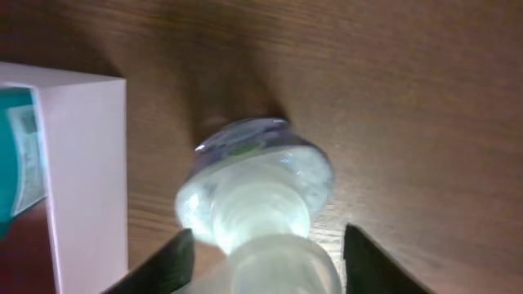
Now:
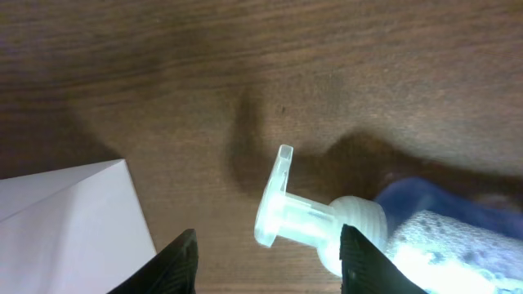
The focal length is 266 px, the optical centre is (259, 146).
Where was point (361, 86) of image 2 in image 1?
[313, 84]
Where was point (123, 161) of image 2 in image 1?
[124, 80]
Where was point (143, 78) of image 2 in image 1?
[163, 23]
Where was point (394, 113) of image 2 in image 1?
[327, 108]
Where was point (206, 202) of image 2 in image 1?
[180, 132]
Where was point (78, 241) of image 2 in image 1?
[91, 123]
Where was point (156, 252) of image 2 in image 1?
[125, 162]
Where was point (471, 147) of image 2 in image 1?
[364, 144]
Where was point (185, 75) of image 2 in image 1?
[196, 33]
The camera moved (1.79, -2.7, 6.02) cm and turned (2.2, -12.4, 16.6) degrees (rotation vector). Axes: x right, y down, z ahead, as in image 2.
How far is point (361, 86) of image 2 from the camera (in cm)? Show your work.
Match in image 1: (313, 84)
Lens distortion: small
With the camera's turn undone = (313, 84) rotated by (-2.2, 12.4, -16.6) degrees = (355, 69)
Disparity in y = 69 - 86 = -17 px
Pixels from centre = 69 - 146 = -77 px
Depth = (focal length · move down - pixels from centre · move ahead) / disparity = (266 · (-2.7) - (-77) · 6.02) / (-17) = (-718.2 - (-463.54)) / (-17) = -254.66 / (-17) = 15.0 cm
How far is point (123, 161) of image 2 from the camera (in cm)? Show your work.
Match in image 1: (124, 80)
Lens distortion: small
With the camera's turn undone = (124, 80) rotated by (-2.2, 12.4, -16.6) degrees = (180, 125)
Disparity in x = 180 - 123 = 57 px
Pixels from centre = 180 - 259 = -79 px
Depth = (focal length · move right - pixels from centre · move ahead) / disparity = (266 · 1.79 - (-79) · 6.02) / 57 = (476.14 - (-475.58)) / 57 = 951.72 / 57 = 16.7 cm
